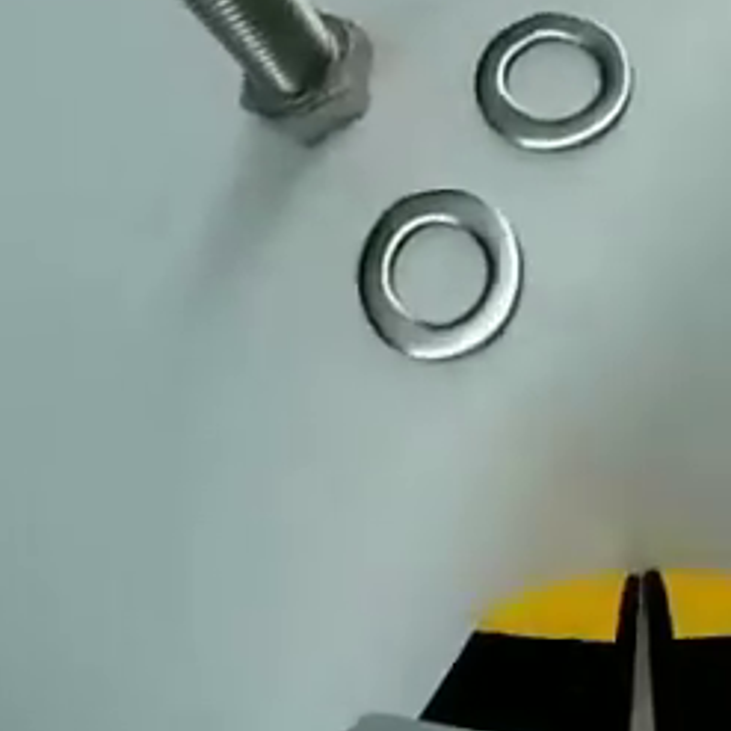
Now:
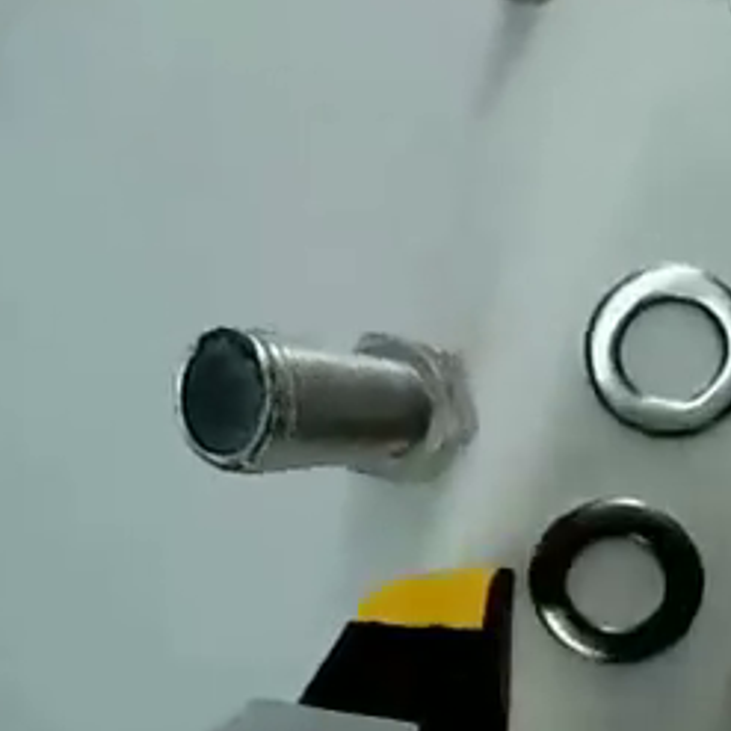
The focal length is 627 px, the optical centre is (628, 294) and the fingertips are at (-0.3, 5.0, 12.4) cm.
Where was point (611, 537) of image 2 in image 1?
[446, 223]
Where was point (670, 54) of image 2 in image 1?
out of view
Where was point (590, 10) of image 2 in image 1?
out of view
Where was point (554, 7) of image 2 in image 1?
out of view
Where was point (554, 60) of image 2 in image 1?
out of view
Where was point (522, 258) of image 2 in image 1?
out of view
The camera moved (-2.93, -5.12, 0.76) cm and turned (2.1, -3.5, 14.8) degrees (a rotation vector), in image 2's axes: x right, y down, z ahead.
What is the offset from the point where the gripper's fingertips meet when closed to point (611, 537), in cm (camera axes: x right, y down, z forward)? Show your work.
Match in image 1: (446, 223)
Lens distortion: small
With the camera's turn undone = (446, 223) rotated by (-2.1, 3.5, -14.8) degrees = (478, 290)
Parallax in y = 290 − 537 = -247 px
Pixels from centre = 290 − 294 = -4 px
Depth = (focal length × move down − pixels from centre × move ahead) ÷ parallax = (627 × (-5.12) − (-4) × 0.76) ÷ (-247) = (-3210.24 − (-3.04)) ÷ (-247) = -3207.2 ÷ (-247) = 13.0 cm
Right of the camera ≈ -0.4 cm
Down from the camera ≈ 5.3 cm
From the fingertips = (right, down, depth) − fingertips = (-0.4, 5.3, 13.0) − (-0.3, 5.0, 12.4) = (-0.1, 0.3, 0.6) cm
Is that point where the fingertips would close? maybe
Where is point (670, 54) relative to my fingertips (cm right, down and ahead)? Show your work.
Match in image 1: out of view, so can't triangulate
Depth by eye ≈ 14.7 cm
Right of the camera ≈ 1.0 cm
Down from the camera ≈ -5.9 cm
From the fingertips = (right, down, depth) − fingertips = (1.0, -5.9, 14.7) − (-0.3, 5.0, 12.4) = (1.3, -10.9, 2.3) cm
Is that point where the fingertips would close? no
